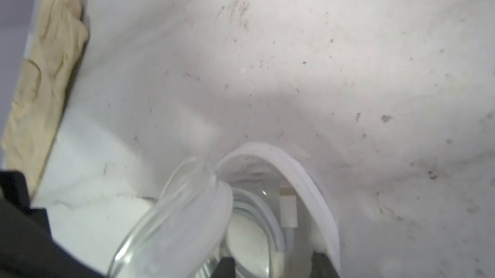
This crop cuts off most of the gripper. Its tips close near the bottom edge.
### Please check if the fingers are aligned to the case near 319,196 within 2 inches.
Yes.

